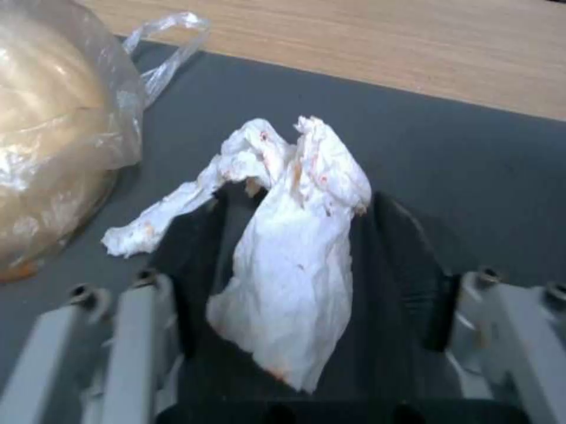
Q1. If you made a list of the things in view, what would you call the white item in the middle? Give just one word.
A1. Tissue

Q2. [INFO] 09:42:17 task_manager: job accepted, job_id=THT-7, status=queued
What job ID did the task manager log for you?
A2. The job ID is THT-7.

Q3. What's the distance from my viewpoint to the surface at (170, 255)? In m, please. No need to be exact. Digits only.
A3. 0.09

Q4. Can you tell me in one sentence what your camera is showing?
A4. A stained, scrunched-up white tissue sits by the gripper over a dark grey surface, with a clear plastic bag holding something pale yellow on the left and a strip of light wood behind.

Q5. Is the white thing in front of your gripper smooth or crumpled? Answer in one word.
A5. Crumpled

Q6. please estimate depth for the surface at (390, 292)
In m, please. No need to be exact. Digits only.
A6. 0.12

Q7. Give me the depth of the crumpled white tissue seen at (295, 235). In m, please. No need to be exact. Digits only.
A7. 0.09

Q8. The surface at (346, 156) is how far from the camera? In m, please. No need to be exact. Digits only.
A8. 0.11

